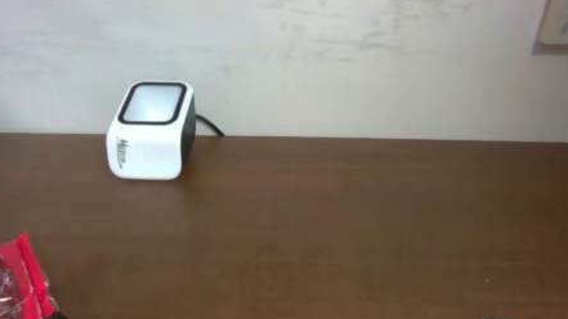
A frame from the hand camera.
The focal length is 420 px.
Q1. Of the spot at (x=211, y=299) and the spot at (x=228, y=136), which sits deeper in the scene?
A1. The spot at (x=228, y=136).

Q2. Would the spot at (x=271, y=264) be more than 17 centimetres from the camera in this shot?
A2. Yes.

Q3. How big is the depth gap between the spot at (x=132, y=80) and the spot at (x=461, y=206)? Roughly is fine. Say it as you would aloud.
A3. Fourteen centimetres.

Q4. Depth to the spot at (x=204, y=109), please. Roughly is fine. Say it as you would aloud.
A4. Sixty-two centimetres.

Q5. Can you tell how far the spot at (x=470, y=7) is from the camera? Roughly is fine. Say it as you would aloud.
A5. Fifty-six centimetres.

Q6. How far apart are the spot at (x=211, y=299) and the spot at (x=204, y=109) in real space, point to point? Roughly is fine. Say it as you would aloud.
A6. Thirty-five centimetres.

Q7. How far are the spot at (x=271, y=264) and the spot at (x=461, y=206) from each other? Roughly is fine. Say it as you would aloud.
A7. Twenty-three centimetres.

